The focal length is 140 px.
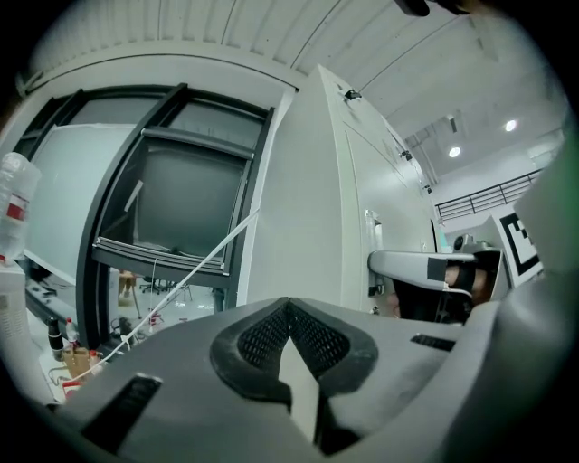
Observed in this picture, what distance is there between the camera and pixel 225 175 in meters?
0.843

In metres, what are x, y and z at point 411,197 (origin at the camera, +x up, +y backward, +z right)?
(0.093, -0.303, 0.343)

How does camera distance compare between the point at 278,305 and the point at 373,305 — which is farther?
the point at 373,305

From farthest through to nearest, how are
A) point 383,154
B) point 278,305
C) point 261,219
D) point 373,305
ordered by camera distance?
point 261,219, point 383,154, point 373,305, point 278,305

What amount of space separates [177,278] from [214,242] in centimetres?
29.4

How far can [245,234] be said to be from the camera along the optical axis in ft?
2.424

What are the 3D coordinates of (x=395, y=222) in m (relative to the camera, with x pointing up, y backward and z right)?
(0.014, -0.203, 0.186)

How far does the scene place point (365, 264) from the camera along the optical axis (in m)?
0.138

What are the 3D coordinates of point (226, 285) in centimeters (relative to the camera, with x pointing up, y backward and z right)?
(-29.5, -67.1, -33.6)

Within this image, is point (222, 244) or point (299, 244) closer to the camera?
point (299, 244)

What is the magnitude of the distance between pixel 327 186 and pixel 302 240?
80mm

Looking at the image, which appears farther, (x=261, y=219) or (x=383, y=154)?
(x=261, y=219)

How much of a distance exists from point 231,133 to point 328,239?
4.252 ft

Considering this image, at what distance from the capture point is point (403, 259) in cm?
10.2

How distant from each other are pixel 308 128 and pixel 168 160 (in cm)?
100.1

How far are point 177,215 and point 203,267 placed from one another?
37.6cm

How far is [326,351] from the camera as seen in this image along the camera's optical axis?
63 millimetres

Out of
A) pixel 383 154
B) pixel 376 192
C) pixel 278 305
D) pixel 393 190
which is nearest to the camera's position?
pixel 278 305

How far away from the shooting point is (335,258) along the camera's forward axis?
0.431ft

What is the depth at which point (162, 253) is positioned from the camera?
557 millimetres

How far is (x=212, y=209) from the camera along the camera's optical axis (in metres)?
0.791

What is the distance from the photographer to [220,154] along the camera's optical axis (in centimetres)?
83.8

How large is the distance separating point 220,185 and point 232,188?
3.38 inches
